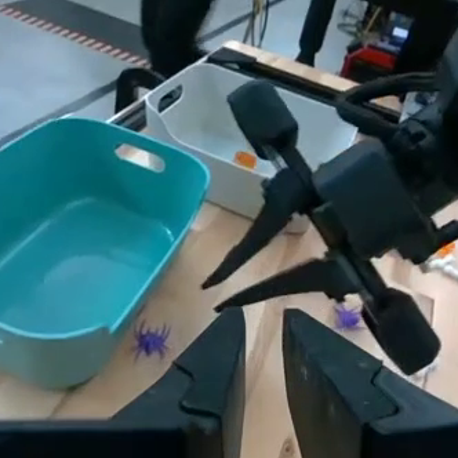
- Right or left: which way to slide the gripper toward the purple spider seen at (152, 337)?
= left
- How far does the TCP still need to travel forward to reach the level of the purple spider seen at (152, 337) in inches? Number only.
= 7
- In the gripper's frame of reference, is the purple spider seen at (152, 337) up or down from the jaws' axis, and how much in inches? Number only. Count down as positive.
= 5
